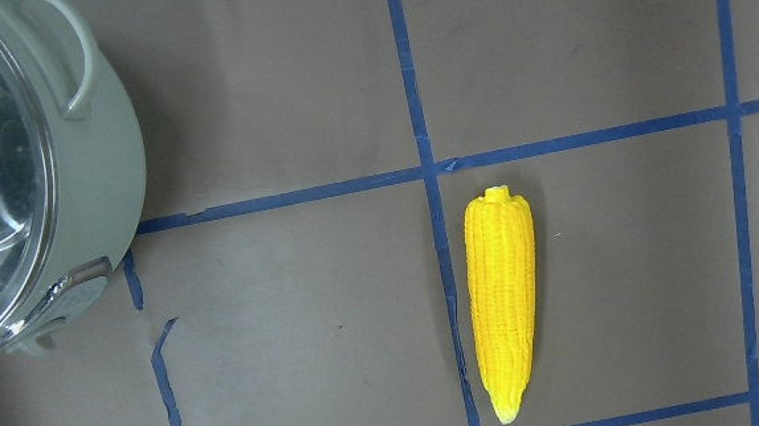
Q1. To grasp the cob, what opening width is needed, in inches? Round it. Format: JSON
A1. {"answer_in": 2}

Q2. Along its longest axis, how long is the cob, in inches? Round it. Format: JSON
A2. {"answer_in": 7}

